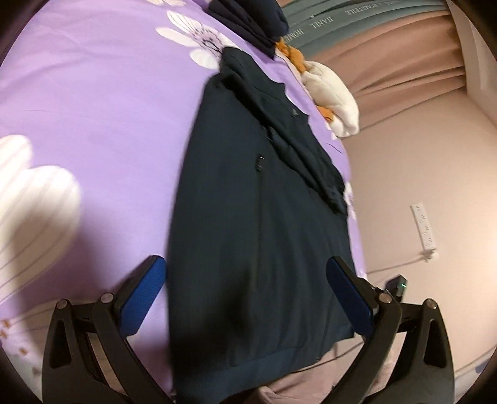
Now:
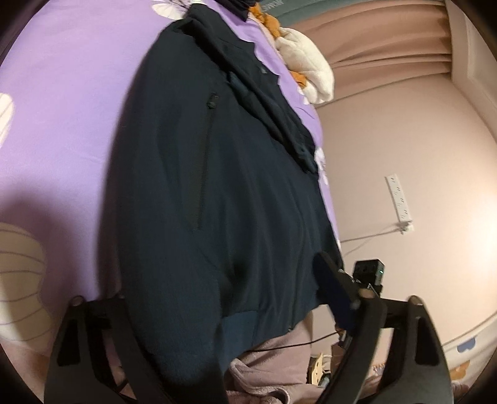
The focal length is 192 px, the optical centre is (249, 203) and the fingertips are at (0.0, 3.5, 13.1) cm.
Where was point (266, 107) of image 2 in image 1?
[302, 158]
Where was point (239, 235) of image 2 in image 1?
[286, 289]
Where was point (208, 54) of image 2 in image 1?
[249, 109]
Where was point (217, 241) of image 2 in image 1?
[270, 297]
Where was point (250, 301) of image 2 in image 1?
[291, 340]
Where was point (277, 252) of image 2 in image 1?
[314, 298]
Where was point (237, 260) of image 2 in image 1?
[283, 309]
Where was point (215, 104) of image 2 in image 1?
[262, 167]
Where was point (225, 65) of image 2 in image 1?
[266, 121]
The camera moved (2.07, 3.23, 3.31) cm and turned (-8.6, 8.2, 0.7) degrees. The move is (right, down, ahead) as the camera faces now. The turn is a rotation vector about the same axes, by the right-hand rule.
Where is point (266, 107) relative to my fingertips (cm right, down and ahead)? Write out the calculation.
Same point in image 1: (302, 158)
Lens distortion: too large to triangulate
Depth by eye ≈ 30.1 cm
Right of the camera ≈ 2.9 cm
Down from the camera ≈ -16.6 cm
From the fingertips = (right, down, depth) - fingertips = (2.9, -16.6, 30.1) - (0.0, 3.5, 13.1) = (2.9, -20.1, 17.0) cm
Between the fingers? no
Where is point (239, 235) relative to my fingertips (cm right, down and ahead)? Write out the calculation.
Same point in image 1: (286, 289)
Lens distortion: too large to triangulate
Depth by eye ≈ 16.4 cm
Right of the camera = (x - centre x) * depth / focal length = (239 - 249) * 16.4 / 192 = -0.9 cm
Down from the camera = (y - centre y) * depth / focal length = (235 - 203) * 16.4 / 192 = 2.7 cm
From the fingertips = (right, down, depth) - fingertips = (-0.9, 2.7, 16.4) - (0.0, 3.5, 13.1) = (-0.9, -0.8, 3.3) cm
Between the fingers? no
